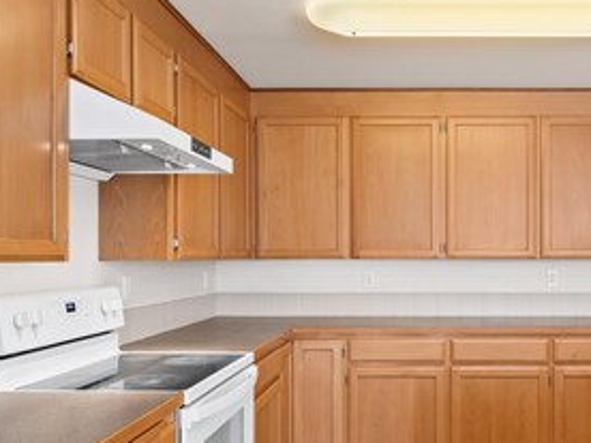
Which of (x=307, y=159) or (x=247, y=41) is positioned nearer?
(x=247, y=41)

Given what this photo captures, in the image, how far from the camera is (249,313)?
4.00 metres

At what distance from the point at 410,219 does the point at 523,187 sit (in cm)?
70

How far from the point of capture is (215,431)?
206 centimetres

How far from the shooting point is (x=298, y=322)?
3620 millimetres

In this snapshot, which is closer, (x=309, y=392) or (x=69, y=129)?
(x=69, y=129)

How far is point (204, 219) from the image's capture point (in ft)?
9.90

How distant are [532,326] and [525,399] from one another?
406 millimetres

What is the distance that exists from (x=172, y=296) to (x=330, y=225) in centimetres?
98

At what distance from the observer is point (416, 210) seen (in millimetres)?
3559

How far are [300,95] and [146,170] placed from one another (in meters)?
1.48

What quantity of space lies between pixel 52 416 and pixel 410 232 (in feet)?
7.85

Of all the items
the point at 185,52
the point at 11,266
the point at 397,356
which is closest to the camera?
the point at 11,266

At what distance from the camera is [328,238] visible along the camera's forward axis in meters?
3.65

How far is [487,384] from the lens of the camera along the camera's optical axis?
3168mm

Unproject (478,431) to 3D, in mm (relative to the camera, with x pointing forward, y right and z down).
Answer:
(3159, 1016, 1160)

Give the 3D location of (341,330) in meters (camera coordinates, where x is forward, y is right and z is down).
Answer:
(3.33, 0.27, 0.61)

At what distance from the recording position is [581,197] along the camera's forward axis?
3.37 metres

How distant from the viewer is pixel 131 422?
59.6 inches

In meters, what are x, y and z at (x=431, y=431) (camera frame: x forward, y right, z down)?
(3.22, 0.76, 1.17)

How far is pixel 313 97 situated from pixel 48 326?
2139 mm

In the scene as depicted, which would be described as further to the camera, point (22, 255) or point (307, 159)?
point (307, 159)

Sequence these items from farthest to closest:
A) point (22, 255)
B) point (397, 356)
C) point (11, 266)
point (397, 356), point (11, 266), point (22, 255)
